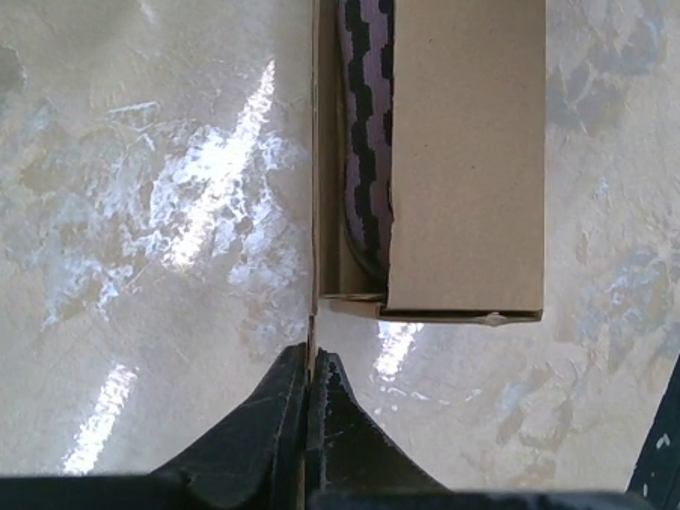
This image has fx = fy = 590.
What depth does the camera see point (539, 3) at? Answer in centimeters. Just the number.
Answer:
17.7
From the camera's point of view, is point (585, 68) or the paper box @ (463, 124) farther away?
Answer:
point (585, 68)
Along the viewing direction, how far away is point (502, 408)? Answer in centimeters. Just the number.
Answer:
26.6
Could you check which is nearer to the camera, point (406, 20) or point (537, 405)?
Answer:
point (406, 20)
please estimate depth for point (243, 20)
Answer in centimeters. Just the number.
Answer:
25.7
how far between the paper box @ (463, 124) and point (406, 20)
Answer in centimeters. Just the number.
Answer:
3.4
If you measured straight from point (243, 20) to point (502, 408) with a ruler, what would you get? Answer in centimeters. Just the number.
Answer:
20.8
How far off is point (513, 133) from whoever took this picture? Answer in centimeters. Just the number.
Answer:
17.2
